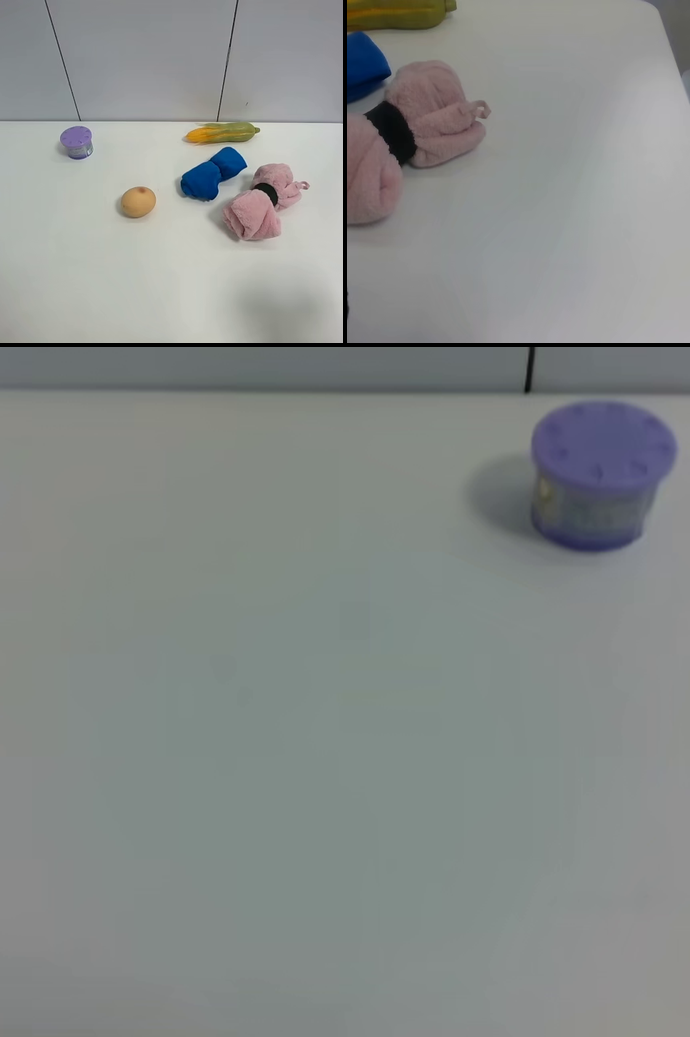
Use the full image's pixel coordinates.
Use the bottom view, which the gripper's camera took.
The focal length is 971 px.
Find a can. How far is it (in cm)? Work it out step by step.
Pixel: (604, 474)
Opposite edges: (604, 401), (604, 551)
Apparent size = 551 - 401 = 150 px
Physical size ~ 8.8 cm
Distance from the camera = focal length * physical size / apparent size = 971 * 8.8 / 150 = 57.0 cm
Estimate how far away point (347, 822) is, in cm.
43.6
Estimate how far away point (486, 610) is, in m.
0.526
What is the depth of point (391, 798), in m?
0.445
